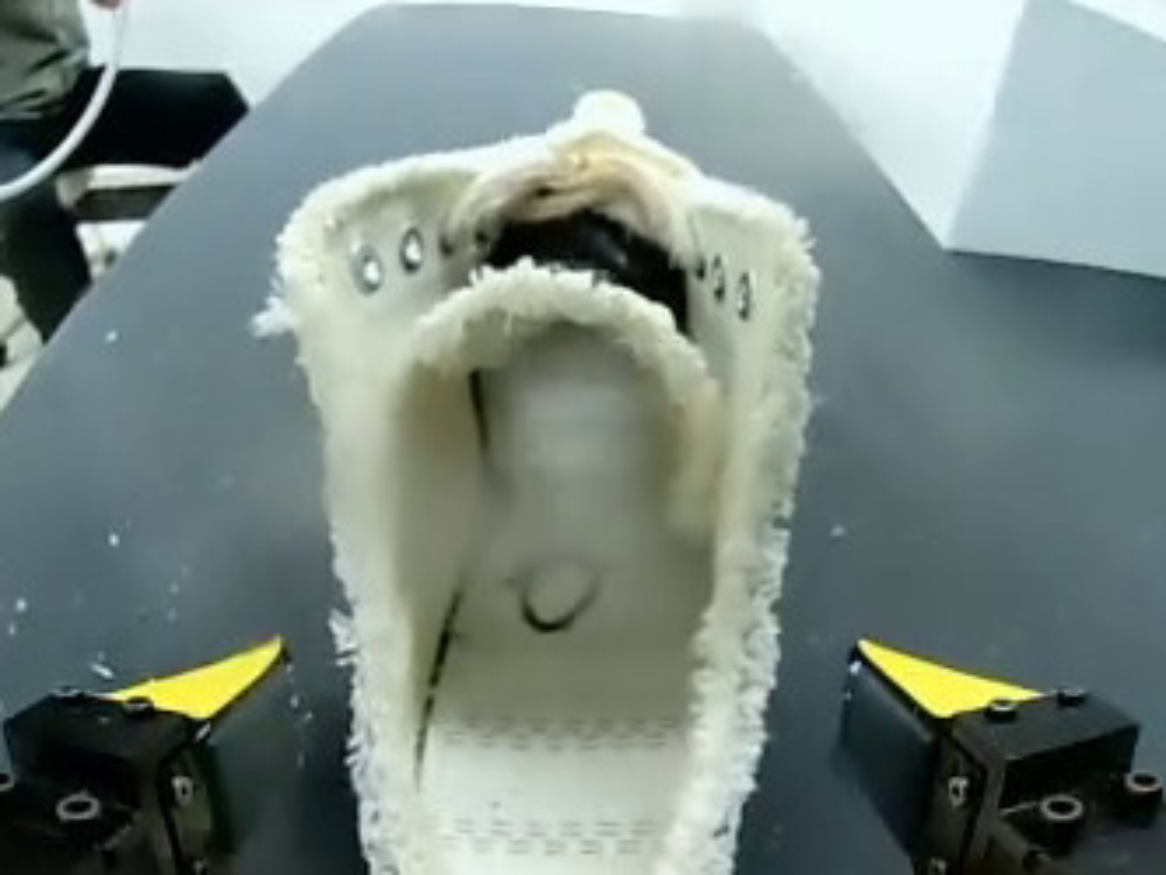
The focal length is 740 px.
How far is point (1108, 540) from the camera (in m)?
0.205
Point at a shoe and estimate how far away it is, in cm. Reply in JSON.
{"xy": [540, 530], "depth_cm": 19.2}
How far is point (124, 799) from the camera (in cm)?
6.2
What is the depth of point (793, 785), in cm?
15.1
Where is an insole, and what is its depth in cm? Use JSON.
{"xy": [554, 757], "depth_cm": 14.4}
